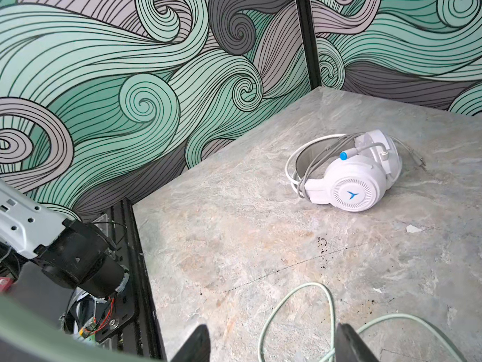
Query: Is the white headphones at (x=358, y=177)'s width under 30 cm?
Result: Yes.
